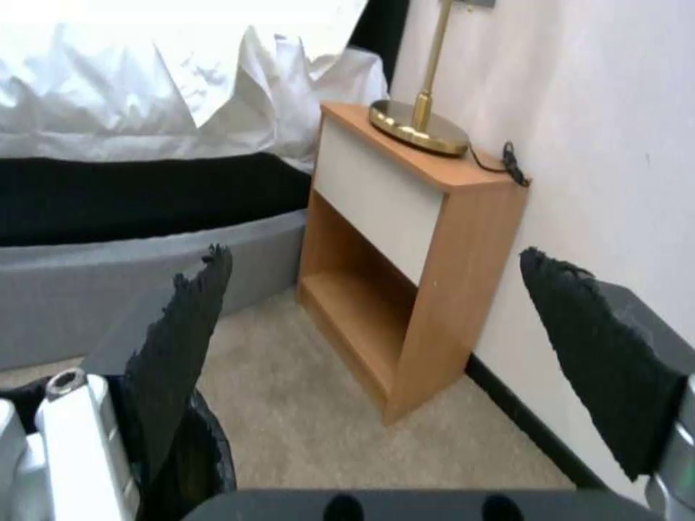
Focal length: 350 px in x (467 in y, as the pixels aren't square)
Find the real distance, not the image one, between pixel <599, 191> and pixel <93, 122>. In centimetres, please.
95.6 cm
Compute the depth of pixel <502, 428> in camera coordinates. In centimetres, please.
About 87.2 cm from the camera.
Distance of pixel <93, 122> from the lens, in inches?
Maybe 23.3 in.
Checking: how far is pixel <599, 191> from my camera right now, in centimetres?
71.4 cm or so.
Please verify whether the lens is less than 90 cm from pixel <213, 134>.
yes
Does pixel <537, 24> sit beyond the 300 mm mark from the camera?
yes
